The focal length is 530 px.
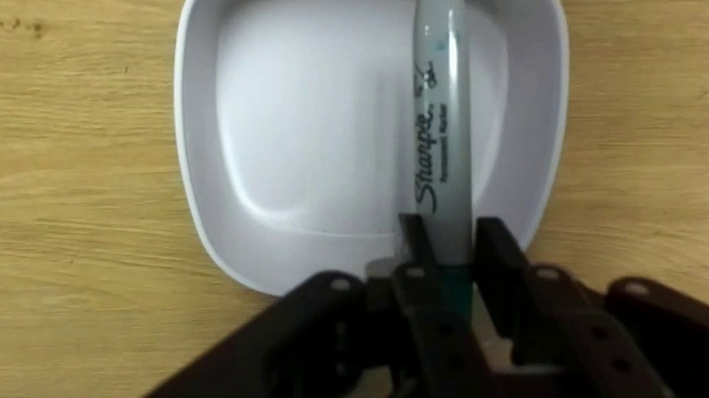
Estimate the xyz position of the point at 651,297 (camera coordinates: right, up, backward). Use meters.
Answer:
(0.066, -0.022, -0.118)

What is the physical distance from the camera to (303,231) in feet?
1.08

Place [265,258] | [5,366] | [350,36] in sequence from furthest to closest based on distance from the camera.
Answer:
[5,366] → [265,258] → [350,36]

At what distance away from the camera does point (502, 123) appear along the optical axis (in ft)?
1.02

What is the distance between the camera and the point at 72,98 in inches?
11.35

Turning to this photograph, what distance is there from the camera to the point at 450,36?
0.17 meters

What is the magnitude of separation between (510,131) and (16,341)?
343mm

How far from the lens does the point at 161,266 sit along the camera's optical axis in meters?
0.33

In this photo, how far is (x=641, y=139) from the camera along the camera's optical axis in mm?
324

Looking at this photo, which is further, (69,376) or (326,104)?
(69,376)

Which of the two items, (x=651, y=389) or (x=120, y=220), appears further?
(x=120, y=220)

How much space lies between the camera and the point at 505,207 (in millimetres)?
296

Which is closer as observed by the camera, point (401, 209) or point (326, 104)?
point (326, 104)

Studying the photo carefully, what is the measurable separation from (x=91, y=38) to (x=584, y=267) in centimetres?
33.1

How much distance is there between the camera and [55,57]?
0.917 ft

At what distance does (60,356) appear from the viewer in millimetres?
352

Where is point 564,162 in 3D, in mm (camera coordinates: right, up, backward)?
(128, 22, -326)

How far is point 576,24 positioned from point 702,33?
0.242ft

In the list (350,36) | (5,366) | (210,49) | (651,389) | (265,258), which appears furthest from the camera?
(5,366)

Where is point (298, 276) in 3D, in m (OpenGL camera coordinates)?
(-0.034, -0.047, -0.319)

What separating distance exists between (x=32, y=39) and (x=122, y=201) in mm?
99

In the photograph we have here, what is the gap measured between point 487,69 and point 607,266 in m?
0.16

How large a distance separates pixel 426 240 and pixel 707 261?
303 millimetres
